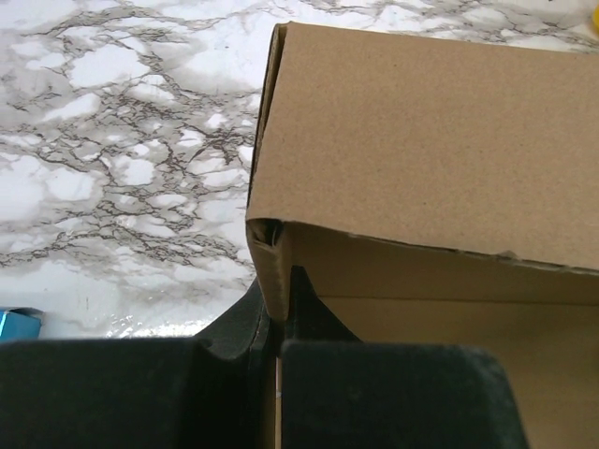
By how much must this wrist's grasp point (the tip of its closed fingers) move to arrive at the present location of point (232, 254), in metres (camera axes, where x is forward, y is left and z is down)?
(0.097, 0.040, -0.001)

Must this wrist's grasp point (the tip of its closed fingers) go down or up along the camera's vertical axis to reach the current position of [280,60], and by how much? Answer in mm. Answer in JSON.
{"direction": "up", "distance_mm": 64}

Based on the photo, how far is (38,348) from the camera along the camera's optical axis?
0.033 meters

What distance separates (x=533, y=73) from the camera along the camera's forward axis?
100mm

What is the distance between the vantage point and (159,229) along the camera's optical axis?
24.7 centimetres

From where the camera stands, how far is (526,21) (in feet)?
1.166

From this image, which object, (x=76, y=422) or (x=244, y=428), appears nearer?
(x=76, y=422)

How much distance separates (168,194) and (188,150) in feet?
0.123

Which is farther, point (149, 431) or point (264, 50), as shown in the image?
point (264, 50)

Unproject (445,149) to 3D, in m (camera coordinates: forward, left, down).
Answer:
(0.086, -0.034, -0.019)

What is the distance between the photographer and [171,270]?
0.783 ft

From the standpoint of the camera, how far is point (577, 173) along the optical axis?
85 millimetres

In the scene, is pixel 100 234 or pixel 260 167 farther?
pixel 100 234

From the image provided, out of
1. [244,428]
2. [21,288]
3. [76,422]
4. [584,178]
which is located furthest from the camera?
[21,288]

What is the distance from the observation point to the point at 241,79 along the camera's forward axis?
295 mm

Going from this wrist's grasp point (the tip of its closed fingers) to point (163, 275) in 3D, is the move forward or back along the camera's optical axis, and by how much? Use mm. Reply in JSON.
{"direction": "forward", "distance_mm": 88}

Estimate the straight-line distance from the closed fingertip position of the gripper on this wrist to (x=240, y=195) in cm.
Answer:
12.6

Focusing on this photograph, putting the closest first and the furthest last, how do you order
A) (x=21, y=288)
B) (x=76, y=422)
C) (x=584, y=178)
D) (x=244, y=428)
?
(x=76, y=422) → (x=244, y=428) → (x=584, y=178) → (x=21, y=288)

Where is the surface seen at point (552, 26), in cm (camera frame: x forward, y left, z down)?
(35.7, -24.7, -19.9)

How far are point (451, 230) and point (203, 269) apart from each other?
0.191m

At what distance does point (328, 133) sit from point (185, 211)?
0.188 m

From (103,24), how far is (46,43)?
46 millimetres

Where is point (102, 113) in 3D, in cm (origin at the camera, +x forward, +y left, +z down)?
(27.1, 14.9, -8.6)

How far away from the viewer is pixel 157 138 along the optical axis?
269 mm

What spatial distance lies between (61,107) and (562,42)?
1.470ft

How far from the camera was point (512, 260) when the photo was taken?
7.8cm

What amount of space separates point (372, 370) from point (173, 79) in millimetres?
307
